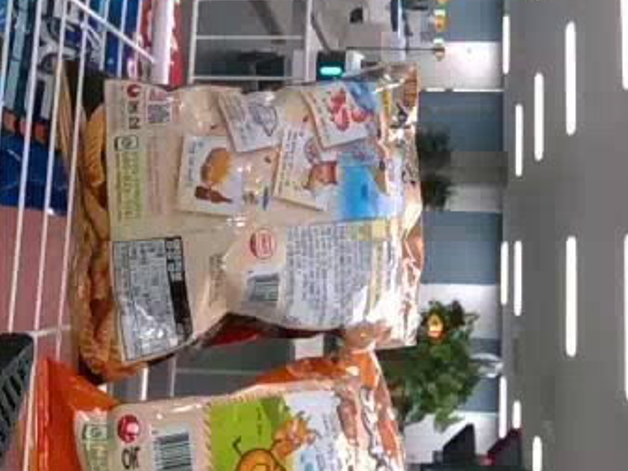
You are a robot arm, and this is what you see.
The camera sees pixel (99, 434) at a depth of 348 mm.
The depth at pixel (271, 258) is 382 mm.
Pixel (271, 258) and pixel (314, 221) sit about 31 mm from each other.
Seen from the camera, pixel (171, 176) lies at a depth of 369 mm.
